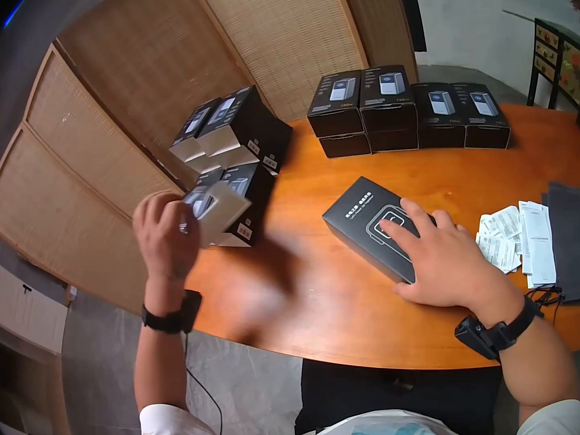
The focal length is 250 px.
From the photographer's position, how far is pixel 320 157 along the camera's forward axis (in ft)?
1.827

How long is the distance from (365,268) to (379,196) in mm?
118

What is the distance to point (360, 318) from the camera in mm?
340

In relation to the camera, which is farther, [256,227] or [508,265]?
[256,227]

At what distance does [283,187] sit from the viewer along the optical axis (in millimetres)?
551

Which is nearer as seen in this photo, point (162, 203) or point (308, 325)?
point (162, 203)

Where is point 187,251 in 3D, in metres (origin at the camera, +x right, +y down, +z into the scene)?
(-0.140, 0.043, 0.313)

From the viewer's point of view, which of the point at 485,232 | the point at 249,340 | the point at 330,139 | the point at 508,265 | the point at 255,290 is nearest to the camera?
the point at 508,265

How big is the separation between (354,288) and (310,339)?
0.356ft

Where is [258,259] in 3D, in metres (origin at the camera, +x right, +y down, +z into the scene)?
(-0.063, 0.081, 0.479)

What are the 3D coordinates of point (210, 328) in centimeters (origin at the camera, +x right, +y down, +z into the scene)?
(-16.5, 21.6, 43.9)

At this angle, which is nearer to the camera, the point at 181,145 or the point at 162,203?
the point at 162,203

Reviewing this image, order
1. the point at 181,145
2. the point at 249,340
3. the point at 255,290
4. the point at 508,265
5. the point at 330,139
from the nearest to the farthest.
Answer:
1. the point at 508,265
2. the point at 249,340
3. the point at 255,290
4. the point at 330,139
5. the point at 181,145

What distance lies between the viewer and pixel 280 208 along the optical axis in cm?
52.1

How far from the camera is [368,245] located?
0.335 m

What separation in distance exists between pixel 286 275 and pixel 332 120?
0.990 ft

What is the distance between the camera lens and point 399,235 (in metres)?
0.299

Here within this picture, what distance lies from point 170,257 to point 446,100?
0.589 metres

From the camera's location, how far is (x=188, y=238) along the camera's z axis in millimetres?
315

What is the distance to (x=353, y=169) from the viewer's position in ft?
1.625

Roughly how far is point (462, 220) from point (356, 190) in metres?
0.189

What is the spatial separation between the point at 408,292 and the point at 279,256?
25.5cm

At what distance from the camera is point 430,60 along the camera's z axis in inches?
74.24
